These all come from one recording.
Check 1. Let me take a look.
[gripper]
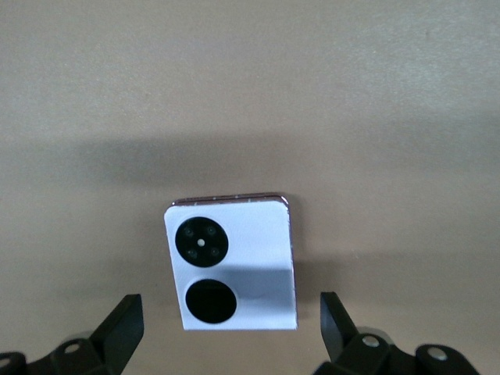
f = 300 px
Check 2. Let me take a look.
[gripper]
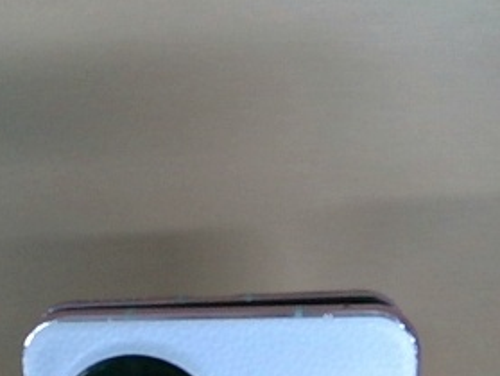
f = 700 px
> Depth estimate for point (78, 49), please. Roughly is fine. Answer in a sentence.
Point (78, 49) sits about 0.22 meters away.
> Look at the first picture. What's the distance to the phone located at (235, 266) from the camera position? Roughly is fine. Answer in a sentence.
I'd say 0.18 meters.
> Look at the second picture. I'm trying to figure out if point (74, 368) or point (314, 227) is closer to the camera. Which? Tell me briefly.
Point (74, 368), it seems.
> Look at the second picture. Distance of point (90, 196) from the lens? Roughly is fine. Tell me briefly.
Approximately 0.23 meters.
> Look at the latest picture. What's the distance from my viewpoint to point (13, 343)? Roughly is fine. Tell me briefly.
Roughly 0.24 meters from the viewpoint.
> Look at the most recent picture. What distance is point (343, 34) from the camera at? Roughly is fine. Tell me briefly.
Somewhere near 0.21 meters.
